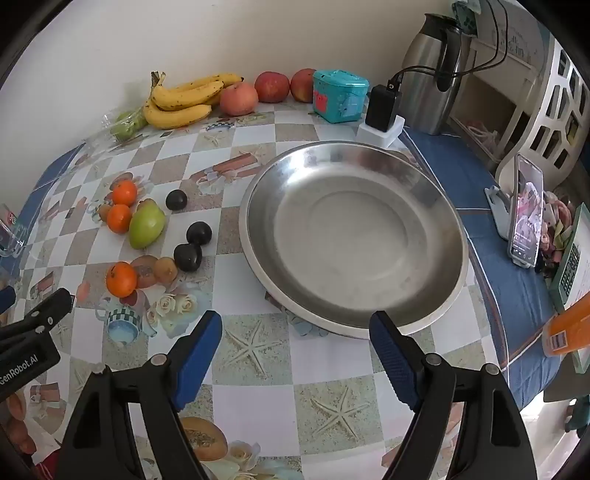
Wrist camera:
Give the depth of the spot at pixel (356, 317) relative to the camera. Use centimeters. 17.8
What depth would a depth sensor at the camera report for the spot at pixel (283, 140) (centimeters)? 30.8
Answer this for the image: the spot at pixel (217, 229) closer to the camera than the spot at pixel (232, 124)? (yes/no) Yes
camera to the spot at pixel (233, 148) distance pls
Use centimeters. 30.1
